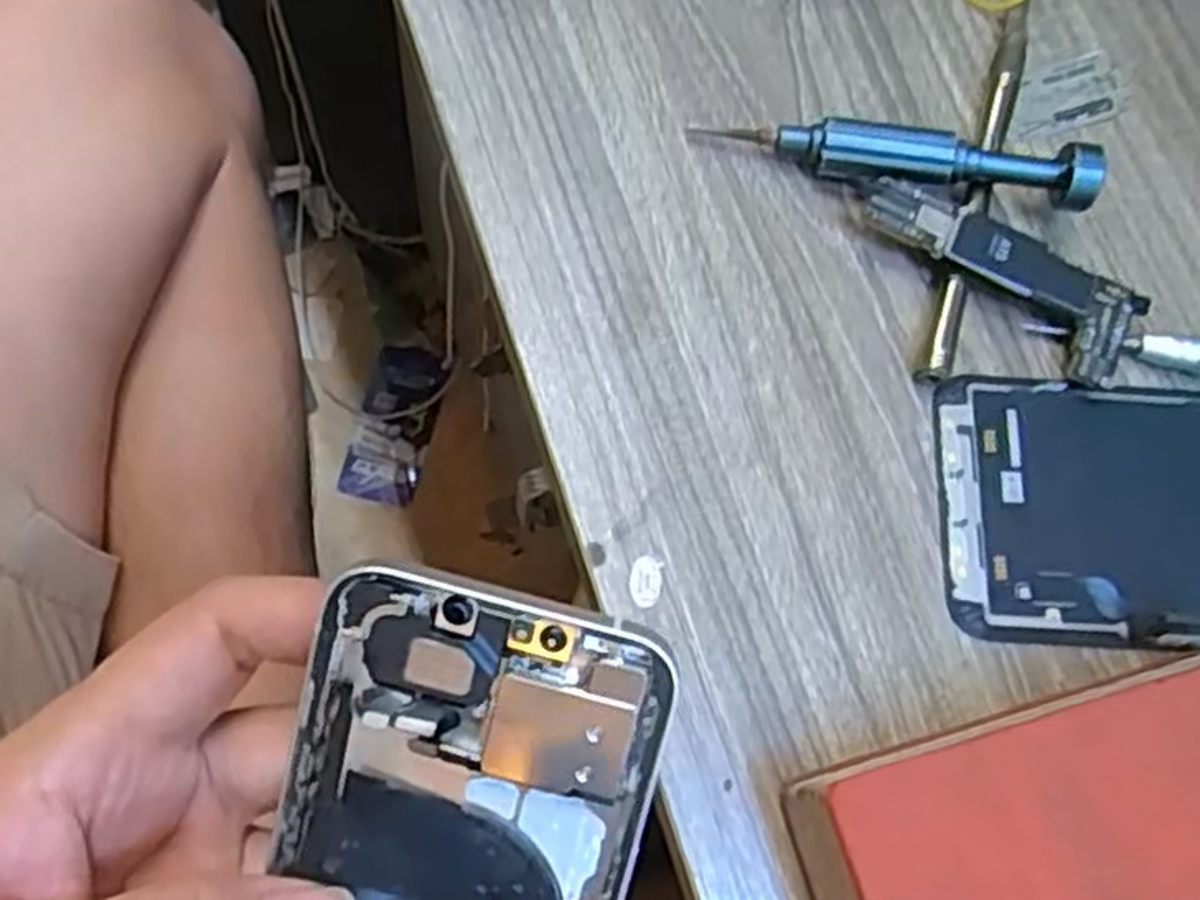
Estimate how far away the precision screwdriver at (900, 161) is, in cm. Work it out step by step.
Edge pixels: (686, 130), (1107, 174)
Real size across the view: about 11.3 cm
Size in the image = sqrt((1107 - 686)^2 + (174 - 130)^2) = 423 px
Focal length: about 1060 px
Distance = focal length * real size / size in the image = 1060 * 11.3 / 423 = 28.3 cm
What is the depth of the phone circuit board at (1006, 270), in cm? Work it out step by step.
Edge pixels: (860, 195), (1130, 336)
Real size across the view: about 7.9 cm
Size in the image = sqrt((1130 - 860)^2 + (336 - 195)^2) = 305 px
Distance = focal length * real size / size in the image = 1060 * 7.9 / 305 = 27.5 cm
